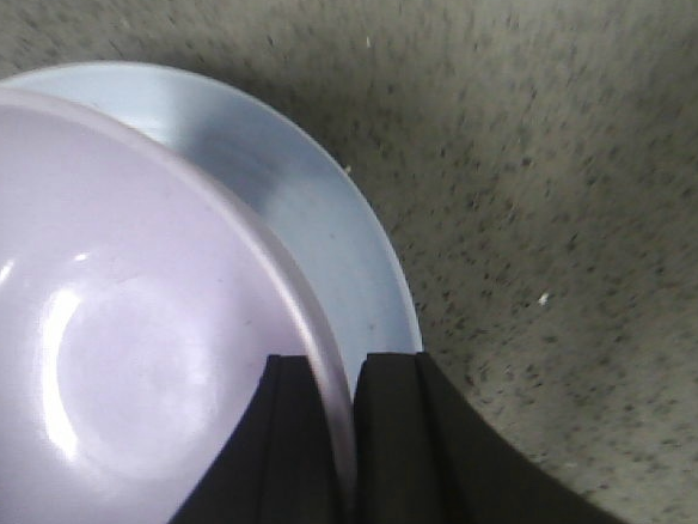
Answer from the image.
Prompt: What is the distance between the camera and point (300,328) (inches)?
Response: About 3.9 inches.

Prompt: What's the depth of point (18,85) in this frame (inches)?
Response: About 8.4 inches.

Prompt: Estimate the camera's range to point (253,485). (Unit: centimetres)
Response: About 7.4 centimetres.

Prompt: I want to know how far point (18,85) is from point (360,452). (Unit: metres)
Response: About 0.198 metres.

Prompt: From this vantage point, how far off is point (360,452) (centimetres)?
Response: About 8.5 centimetres.

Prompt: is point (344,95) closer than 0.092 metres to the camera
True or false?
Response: False.

